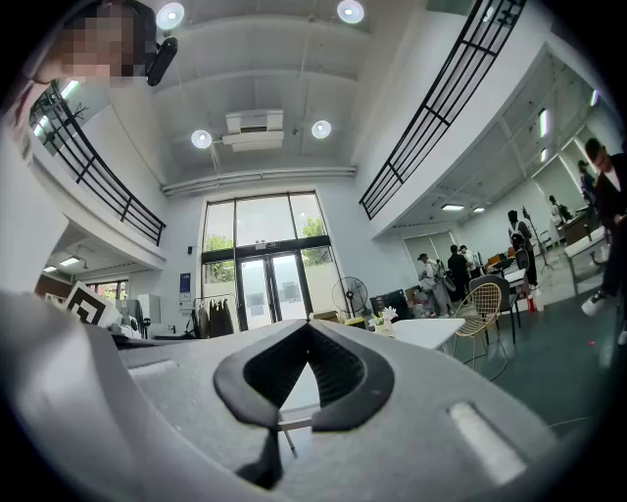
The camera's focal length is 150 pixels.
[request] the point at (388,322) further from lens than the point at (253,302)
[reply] no
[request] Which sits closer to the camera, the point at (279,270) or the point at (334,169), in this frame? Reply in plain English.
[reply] The point at (279,270) is in front.
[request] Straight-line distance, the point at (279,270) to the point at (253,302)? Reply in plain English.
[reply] ~0.99 m
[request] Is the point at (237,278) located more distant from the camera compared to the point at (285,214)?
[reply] no
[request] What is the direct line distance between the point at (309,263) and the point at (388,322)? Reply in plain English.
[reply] Best guess: 3.01 m.
